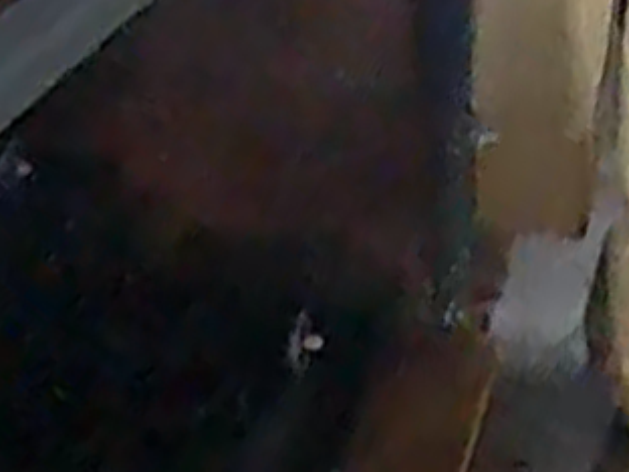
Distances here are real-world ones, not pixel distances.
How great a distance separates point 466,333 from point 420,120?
0.621ft

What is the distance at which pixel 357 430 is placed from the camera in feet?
3.453

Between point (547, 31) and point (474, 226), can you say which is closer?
point (547, 31)

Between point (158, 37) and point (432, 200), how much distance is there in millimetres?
280

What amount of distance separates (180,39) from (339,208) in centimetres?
20.9

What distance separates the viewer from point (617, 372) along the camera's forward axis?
4.265 feet

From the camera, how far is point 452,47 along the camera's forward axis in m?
1.146

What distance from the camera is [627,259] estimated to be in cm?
121.1

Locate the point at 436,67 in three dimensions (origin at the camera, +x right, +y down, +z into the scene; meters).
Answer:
(0.102, -0.142, 1.165)

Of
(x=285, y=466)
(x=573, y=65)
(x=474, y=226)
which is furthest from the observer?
(x=474, y=226)

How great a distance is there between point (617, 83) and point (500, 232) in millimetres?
192

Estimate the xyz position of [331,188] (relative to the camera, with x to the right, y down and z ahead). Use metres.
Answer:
(0.015, -0.043, 1.255)

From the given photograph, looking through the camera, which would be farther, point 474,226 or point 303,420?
point 474,226

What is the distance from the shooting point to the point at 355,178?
1.245 metres

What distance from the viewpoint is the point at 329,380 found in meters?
1.063

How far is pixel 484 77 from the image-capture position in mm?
1156

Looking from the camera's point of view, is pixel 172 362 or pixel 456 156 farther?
pixel 456 156

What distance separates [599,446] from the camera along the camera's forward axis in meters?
1.297

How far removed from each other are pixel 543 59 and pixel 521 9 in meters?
0.049

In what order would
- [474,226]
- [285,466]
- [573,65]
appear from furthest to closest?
[474,226] > [573,65] > [285,466]

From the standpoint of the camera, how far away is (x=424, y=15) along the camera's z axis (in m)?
1.140

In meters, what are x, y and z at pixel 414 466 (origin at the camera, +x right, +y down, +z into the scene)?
(0.075, 0.172, 1.052)

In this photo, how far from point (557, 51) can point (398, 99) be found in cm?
15.2
